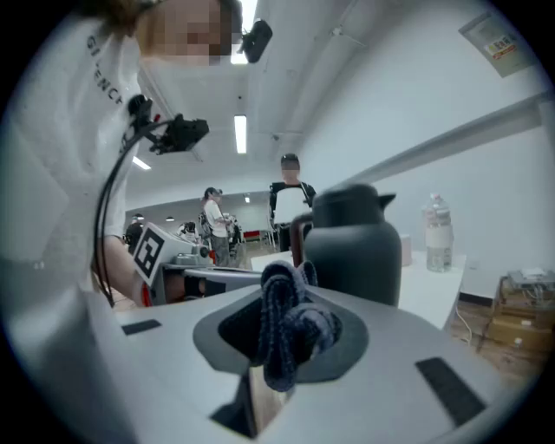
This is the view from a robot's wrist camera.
(1) How far does the camera sit from the kettle located at (355, 247), in cm? Digits only.
Solution: 11.7
(2) delta depth the surface at (320, 237) vs the cloth located at (290, 330), in cm? Digits only.
Solution: 7.9
(3) How far away from the viewer does the surface at (179, 181) sit, in cm? Digits only.
Solution: 329.2
(4) Which is further off, the surface at (297, 317) or the surface at (162, 257)?
Solution: surface at (162, 257)
(5) How much extra distance from the camera does the surface at (329, 123) have compared with the surface at (356, 156), in cm? Digits only.
Solution: 31.2
(6) is the surface at (264, 316) further away than 3.2 cm from cam
Solution: Yes
